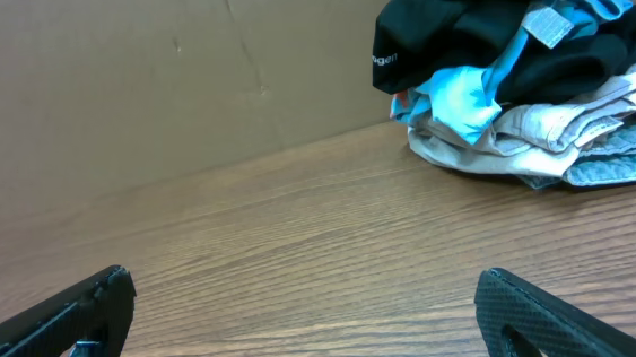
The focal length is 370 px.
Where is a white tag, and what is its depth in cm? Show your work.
Location: (549, 27)
Edge pixels: (528, 11), (563, 37)
Apparent size = sqrt((563 - 528)^2 + (37 - 11)^2) = 44 px
Physical size ≈ 4.1 cm
Depth = focal length * physical size / apparent size = 370 * 4.1 / 44 = 34.5 cm
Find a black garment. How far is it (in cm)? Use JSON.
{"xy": [446, 25], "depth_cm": 35.4}
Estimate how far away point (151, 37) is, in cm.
56.1
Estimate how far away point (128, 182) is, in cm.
71.0
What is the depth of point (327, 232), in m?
0.411
